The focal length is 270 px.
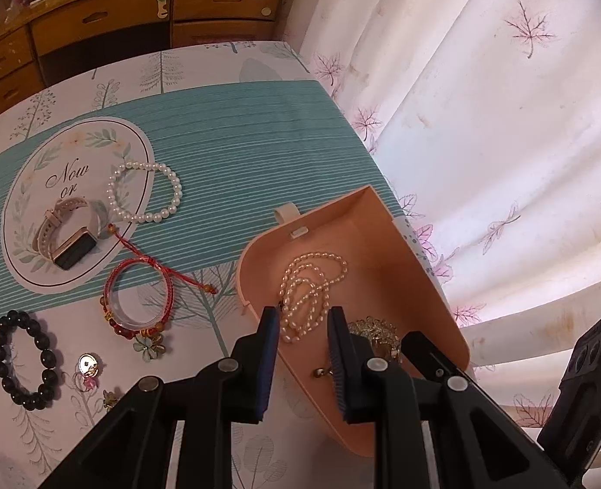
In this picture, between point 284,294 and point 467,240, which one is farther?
point 467,240

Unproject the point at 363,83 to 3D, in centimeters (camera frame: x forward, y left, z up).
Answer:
(42.2, -11.6, 29.9)

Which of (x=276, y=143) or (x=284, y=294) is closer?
(x=284, y=294)

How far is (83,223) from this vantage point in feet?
0.587

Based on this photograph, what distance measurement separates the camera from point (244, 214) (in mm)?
224

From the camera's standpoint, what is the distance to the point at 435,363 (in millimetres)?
127

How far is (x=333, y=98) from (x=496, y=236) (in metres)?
0.421

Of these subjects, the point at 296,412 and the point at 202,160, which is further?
the point at 202,160

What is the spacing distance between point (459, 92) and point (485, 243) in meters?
0.187

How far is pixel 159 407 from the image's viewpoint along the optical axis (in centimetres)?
5.6

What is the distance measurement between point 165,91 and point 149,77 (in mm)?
51

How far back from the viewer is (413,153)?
1.129 ft

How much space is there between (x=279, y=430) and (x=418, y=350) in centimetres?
11.6

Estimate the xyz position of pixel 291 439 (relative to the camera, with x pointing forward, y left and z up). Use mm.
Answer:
(162, 7, -147)

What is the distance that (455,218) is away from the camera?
1.192 ft

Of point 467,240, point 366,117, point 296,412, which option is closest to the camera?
point 296,412

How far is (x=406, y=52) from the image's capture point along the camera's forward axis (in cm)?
33.0

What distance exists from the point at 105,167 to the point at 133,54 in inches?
29.03

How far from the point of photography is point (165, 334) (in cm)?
17.0

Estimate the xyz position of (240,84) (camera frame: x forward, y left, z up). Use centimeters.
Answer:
(29.2, 7.7, 20.4)

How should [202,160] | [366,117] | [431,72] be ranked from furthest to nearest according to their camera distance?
1. [366,117]
2. [431,72]
3. [202,160]

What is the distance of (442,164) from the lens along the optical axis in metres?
0.321

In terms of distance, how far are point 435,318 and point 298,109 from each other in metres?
0.272
